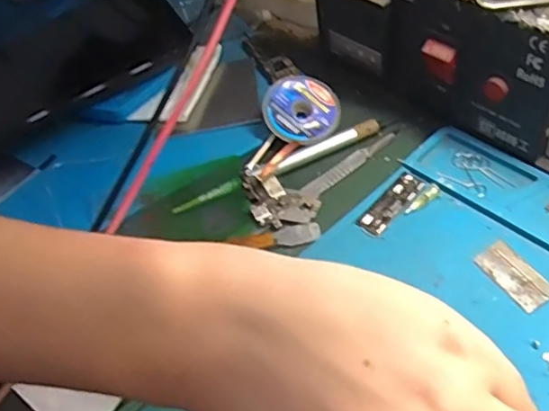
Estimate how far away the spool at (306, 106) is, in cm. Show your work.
Opposite edges: (261, 110), (341, 110)
Real span ≈ 4.8 cm
Span in pixels = 341 - 261 = 80 px
Focal length ≈ 570 px
Distance = focal length · real span / span in pixels = 570 · 4.8 / 80 = 34.2 cm
